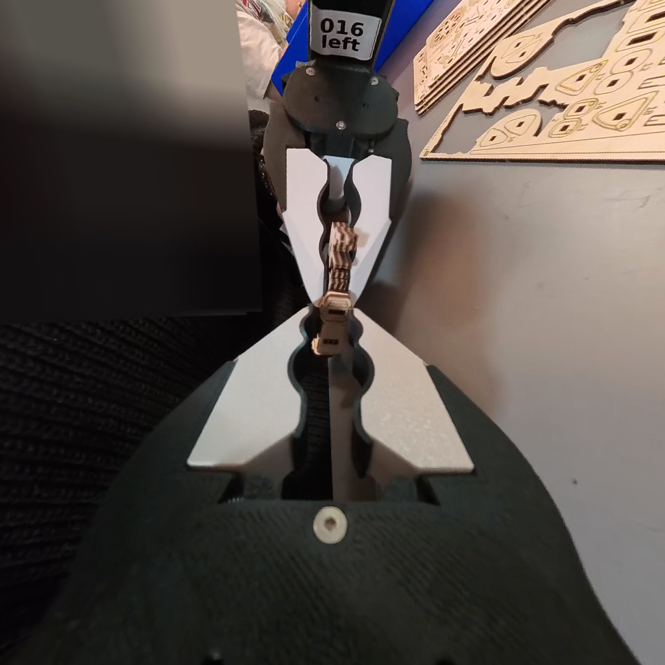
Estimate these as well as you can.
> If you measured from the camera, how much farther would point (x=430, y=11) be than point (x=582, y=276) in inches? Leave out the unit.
8.2
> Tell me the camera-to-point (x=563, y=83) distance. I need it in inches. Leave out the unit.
5.8
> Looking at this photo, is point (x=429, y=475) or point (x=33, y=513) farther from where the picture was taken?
point (x=33, y=513)
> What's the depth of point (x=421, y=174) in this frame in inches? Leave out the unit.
8.5
